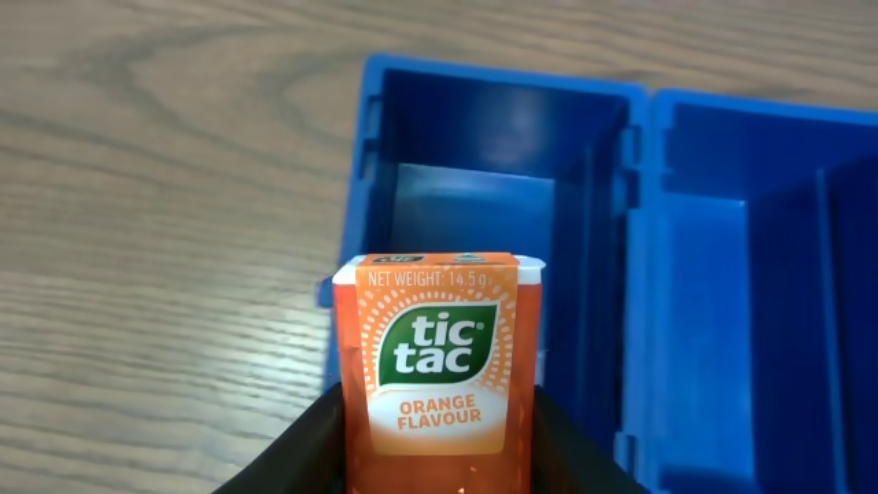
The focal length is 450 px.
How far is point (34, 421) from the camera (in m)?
0.195
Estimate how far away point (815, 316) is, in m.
0.179
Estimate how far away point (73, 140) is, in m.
0.221
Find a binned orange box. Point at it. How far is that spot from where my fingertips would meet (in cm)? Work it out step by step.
Where the fingertips would meet: at (430, 412), depth ≈ 9.6 cm
Binned orange box: at (436, 310), depth ≈ 7.7 cm
Ahead = object depth - fingertip depth = 7.7 - 9.6 = -1.9 cm
Right of the fingertips ≈ 0.1 cm
Down from the fingertips ≈ -2.5 cm
Distance = sqrt(ahead^2 + right^2 + down^2) = sqrt((-1.9)^2 + 0.1^2 + (-2.5)^2) = 3.1 cm
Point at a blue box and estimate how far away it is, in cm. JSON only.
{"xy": [687, 199], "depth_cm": 23.0}
